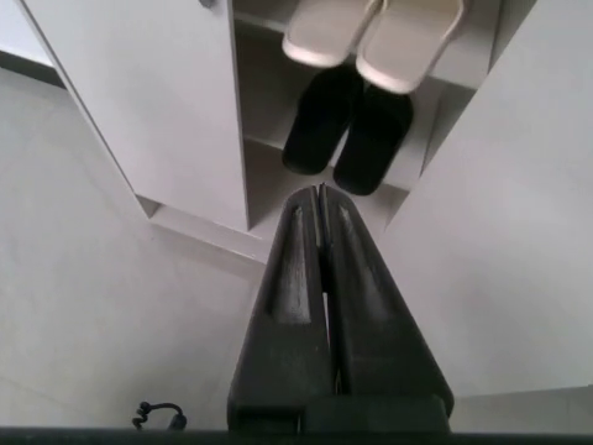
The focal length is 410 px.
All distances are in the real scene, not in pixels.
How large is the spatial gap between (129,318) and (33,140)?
59.7 cm

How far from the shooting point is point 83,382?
0.869 meters

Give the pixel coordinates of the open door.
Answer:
[551,223]

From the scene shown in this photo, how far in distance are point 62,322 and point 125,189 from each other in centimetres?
35.0

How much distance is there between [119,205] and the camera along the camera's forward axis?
1.020 meters

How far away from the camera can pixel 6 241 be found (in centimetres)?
96.4

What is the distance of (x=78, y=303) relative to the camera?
909 millimetres

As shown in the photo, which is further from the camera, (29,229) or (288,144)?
(29,229)

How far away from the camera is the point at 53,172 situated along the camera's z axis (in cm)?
105.6

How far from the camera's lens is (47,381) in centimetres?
86.9

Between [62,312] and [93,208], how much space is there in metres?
0.265

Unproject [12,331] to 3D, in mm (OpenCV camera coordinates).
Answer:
(-644, 248, 897)

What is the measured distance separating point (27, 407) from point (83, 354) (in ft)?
0.485

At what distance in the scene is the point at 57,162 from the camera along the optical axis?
3.510ft

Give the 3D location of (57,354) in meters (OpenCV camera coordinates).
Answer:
(-0.533, 0.293, 0.884)

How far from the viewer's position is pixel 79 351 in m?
0.886

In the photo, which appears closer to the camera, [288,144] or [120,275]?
[288,144]
